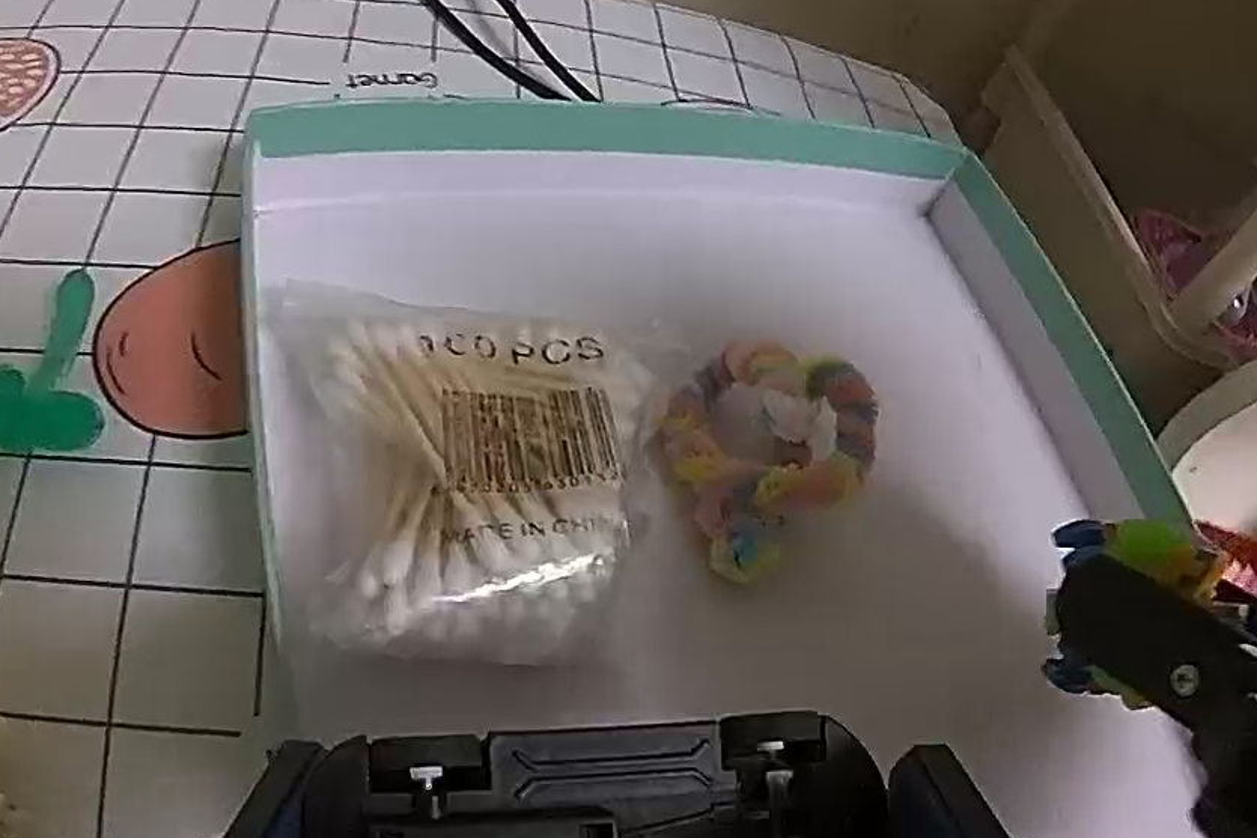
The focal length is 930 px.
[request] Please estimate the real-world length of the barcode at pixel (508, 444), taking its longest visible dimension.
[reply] 31 mm
